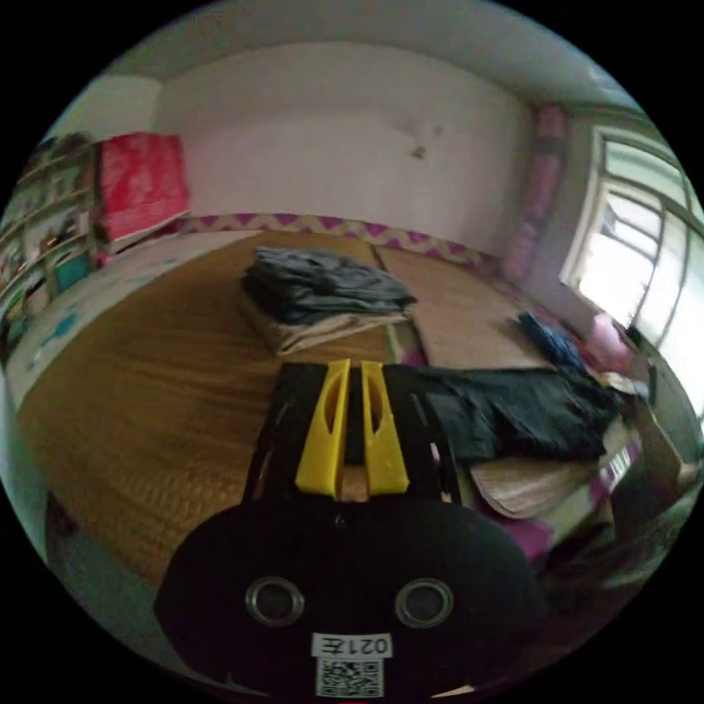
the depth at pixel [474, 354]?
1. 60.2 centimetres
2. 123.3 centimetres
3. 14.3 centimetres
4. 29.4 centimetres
1.
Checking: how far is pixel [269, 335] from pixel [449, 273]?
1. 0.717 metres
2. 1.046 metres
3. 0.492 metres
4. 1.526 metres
4.
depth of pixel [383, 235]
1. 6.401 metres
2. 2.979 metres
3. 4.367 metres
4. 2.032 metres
4.
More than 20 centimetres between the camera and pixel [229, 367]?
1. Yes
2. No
1.
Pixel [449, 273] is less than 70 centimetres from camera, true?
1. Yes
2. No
2.
